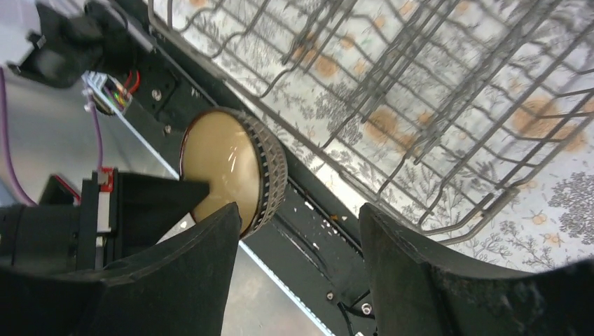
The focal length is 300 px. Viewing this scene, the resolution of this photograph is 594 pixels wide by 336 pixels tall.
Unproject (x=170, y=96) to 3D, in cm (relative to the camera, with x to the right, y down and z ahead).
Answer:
(-19.8, -11.4, 46.2)

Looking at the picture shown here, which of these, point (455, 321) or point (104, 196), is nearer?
point (455, 321)

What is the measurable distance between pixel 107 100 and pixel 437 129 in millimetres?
507

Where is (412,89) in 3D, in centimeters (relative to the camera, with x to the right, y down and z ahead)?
(13.8, -10.0, 37.1)

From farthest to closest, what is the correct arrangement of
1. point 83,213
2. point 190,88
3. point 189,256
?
point 190,88 → point 83,213 → point 189,256

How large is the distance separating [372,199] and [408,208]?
4.8cm

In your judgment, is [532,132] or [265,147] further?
[532,132]

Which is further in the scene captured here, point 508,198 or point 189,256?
point 508,198

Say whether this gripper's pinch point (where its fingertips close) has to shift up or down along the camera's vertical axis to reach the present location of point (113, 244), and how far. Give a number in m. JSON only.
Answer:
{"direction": "down", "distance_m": 0.035}

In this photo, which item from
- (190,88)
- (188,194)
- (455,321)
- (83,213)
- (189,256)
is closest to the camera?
(455,321)

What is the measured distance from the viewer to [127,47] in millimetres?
436

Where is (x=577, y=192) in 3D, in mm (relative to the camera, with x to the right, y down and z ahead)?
(319, 24, 344)

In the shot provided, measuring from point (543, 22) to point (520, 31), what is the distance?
0.073 feet

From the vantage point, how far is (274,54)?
0.413m

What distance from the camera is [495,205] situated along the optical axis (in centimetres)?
36.8

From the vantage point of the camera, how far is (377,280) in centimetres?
11.1

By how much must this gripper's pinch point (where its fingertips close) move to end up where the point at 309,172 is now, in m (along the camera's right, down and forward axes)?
(0.015, -0.017, 0.282)

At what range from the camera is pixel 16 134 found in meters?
0.564

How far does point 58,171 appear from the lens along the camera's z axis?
54.9cm

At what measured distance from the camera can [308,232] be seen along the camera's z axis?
1.434 feet

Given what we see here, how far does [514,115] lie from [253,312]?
45.5 centimetres

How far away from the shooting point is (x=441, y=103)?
1.205ft

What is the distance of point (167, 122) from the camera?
47.0cm

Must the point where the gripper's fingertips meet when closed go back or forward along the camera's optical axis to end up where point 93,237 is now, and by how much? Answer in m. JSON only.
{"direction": "forward", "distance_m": 0.057}

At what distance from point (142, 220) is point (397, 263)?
8.87 inches

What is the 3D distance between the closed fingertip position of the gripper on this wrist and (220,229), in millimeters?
47

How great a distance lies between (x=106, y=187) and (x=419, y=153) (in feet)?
1.106
